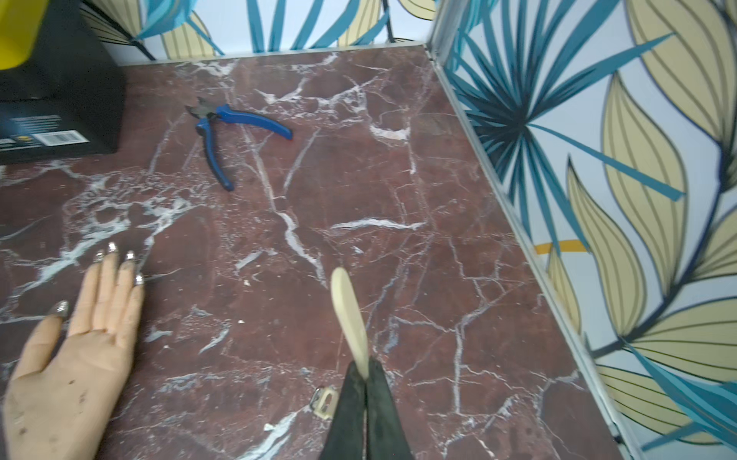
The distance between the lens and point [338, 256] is 13 inches.
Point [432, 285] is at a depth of 13 inches.
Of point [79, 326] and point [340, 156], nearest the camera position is point [79, 326].
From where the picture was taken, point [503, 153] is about 18 inches away.
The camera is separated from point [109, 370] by 9 inches.
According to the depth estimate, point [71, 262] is 12 inches from the camera.
